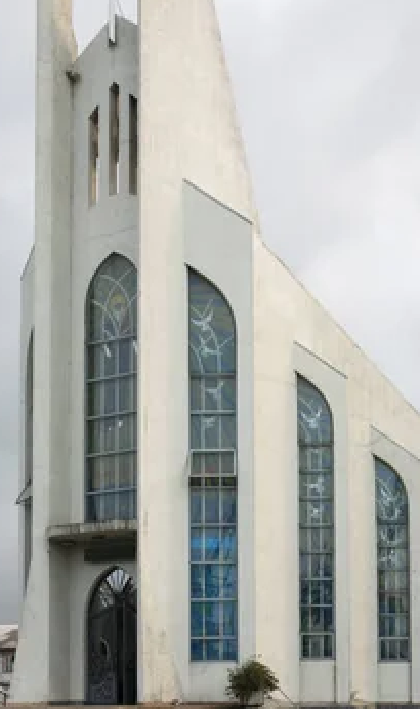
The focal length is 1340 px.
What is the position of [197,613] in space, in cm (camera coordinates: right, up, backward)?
(-27, -561, -2898)

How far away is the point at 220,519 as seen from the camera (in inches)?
1158

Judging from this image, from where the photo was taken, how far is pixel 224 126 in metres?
33.5

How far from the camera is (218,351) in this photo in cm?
3027

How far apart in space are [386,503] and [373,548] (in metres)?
1.36

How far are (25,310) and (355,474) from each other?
10288 mm

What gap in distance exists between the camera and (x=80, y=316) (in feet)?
106

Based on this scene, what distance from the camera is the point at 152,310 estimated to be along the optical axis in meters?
29.7

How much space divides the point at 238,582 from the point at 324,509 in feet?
11.4

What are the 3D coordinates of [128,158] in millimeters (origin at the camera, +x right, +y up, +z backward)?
(-1975, 4718, -32550)

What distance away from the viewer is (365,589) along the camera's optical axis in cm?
3317

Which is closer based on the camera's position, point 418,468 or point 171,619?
point 171,619

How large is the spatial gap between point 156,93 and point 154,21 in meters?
1.70

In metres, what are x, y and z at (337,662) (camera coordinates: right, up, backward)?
(2.93, -7.12, -30.85)

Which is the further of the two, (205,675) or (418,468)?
(418,468)

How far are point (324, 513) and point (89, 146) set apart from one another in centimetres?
1063

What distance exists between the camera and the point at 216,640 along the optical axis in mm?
28917

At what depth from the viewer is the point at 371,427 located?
34.7m

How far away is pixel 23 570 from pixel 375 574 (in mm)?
9211

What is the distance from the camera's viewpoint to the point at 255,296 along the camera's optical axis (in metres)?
30.5
